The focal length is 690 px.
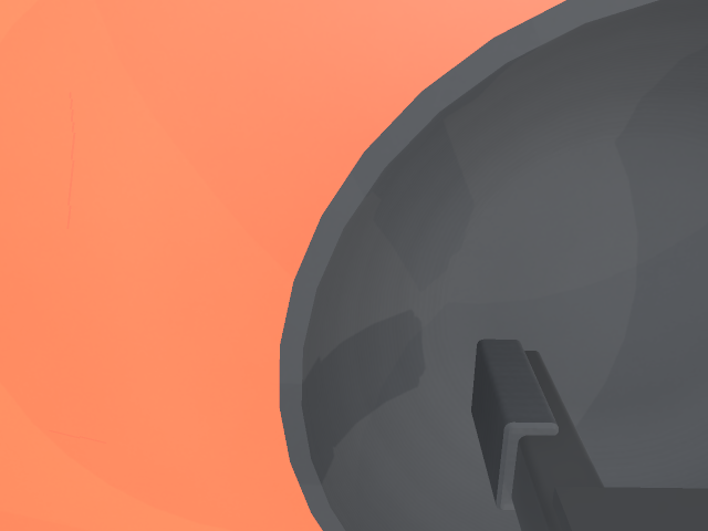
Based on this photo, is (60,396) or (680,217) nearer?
(680,217)

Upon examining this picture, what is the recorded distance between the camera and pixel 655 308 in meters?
0.115

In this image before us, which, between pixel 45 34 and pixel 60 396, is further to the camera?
pixel 60 396

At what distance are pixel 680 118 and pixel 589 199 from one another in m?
0.017

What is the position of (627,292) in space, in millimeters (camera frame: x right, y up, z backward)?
(45, -4, -114)

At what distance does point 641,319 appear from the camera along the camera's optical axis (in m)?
0.116

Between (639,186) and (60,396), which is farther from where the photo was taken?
(60,396)

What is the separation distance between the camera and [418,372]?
117mm

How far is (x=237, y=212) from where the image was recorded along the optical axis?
116mm

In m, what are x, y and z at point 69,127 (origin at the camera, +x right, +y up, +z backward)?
(-0.046, 0.022, -0.111)

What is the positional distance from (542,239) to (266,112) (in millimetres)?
49

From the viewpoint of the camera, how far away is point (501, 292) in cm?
11.5

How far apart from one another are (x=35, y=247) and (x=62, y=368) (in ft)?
0.080

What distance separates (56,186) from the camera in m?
0.115

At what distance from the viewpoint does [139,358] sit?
12.7 cm

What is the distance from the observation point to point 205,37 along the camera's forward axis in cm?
10.5
